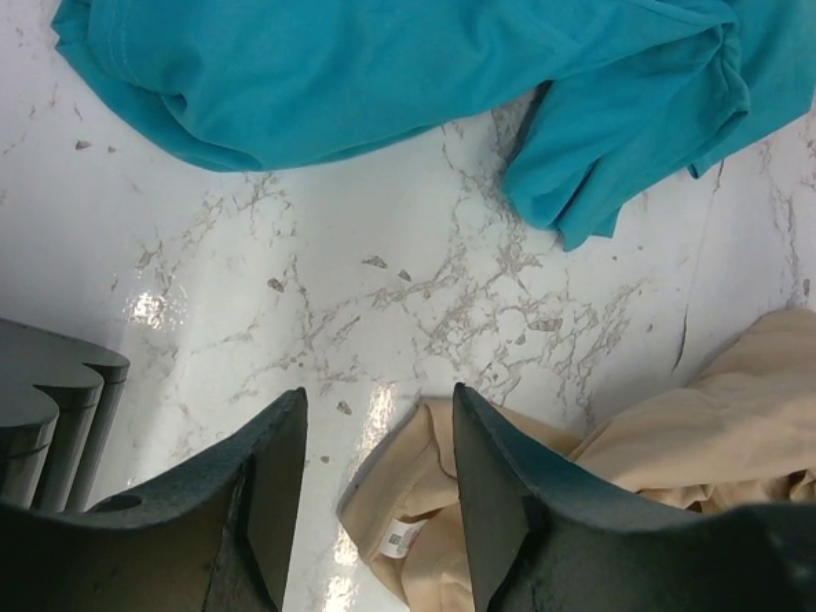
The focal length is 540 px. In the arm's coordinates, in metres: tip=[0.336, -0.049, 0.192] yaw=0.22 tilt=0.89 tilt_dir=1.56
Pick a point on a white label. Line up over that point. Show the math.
White label: pixel (401, 532)
Spot straight below the gripper: (299, 357)
Offset right in the picture ≈ 0.055 m
Offset up in the picture ≈ -0.102 m
Picture right, in the arm's axes = (cos(yaw), sin(yaw)) = (cos(0.22), sin(0.22)) = (0.976, 0.218)
Picture up, in the arm's axes = (-sin(yaw), cos(yaw)) = (-0.218, 0.976)
Move = offset right · picture right + offset up · picture up = 0.055 · (0.976, 0.218) + (-0.102) · (-0.218, 0.976) = (0.076, -0.088) m
New position = tip + move = (0.336, -0.049) + (0.076, -0.088) = (0.412, -0.137) m
Distance to move = √(0.076² + (-0.088)²) = 0.116 m
Lined up before the move (within 0.02 m)? 0.116 ≥ 0.02, so no
